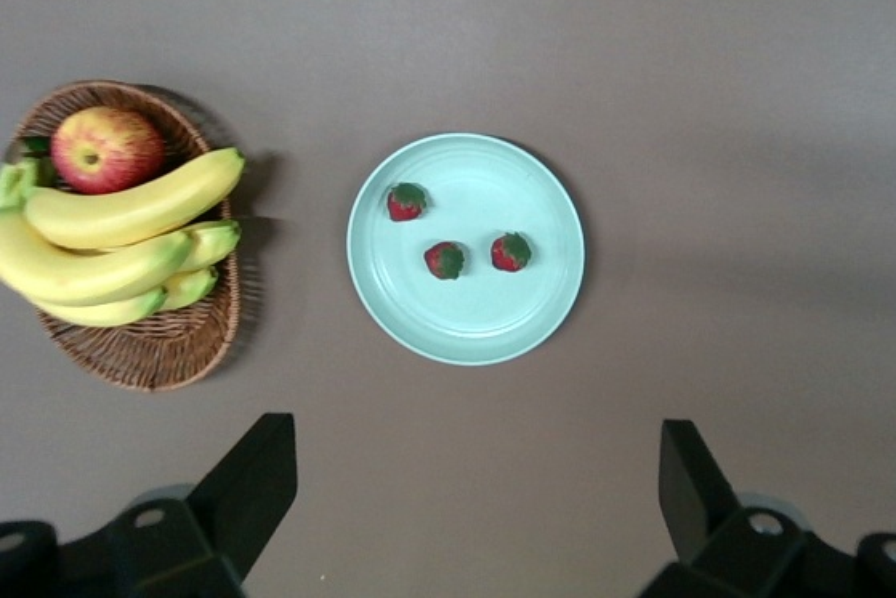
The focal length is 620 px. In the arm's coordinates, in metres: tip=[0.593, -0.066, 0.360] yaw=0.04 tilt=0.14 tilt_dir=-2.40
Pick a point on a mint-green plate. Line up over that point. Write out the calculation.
Mint-green plate: at (489, 189)
Where the gripper would land: (551, 219)
Error right in the picture ≈ -0.052 m
Error up in the picture ≈ 0.024 m
Picture right, in the arm's axes = (cos(yaw), sin(yaw)) = (cos(0.04), sin(0.04)) = (0.999, 0.040)
Picture up, in the arm's axes = (-sin(yaw), cos(yaw)) = (-0.040, 0.999)
Move = error right * picture right + error up * picture up = -0.052 * (0.999, 0.040) + 0.024 * (-0.040, 0.999) = (-0.053, 0.022) m
Target = tip + move = (0.593, -0.066) + (-0.053, 0.022) = (0.540, -0.044) m
Length of the move = sqrt((-0.053)^2 + 0.022^2) = 0.057 m
Lined up already (within 0.02 m)? 0.057 >= 0.02, so no
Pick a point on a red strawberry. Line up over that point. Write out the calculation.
Red strawberry: at (510, 252)
Where the gripper would land: (551, 219)
Error right in the picture ≈ -0.032 m
Error up in the picture ≈ -0.023 m
Picture right, in the arm's axes = (cos(yaw), sin(yaw)) = (cos(0.04), sin(0.04)) = (0.999, 0.040)
Picture up, in the arm's axes = (-sin(yaw), cos(yaw)) = (-0.040, 0.999)
Move = error right * picture right + error up * picture up = -0.032 * (0.999, 0.040) + (-0.023) * (-0.040, 0.999) = (-0.031, -0.024) m
Target = tip + move = (0.593, -0.066) + (-0.031, -0.024) = (0.562, -0.090) m
Length of the move = sqrt((-0.031)^2 + (-0.024)^2) = 0.039 m
Lined up already (within 0.02 m)? 0.039 >= 0.02, so no
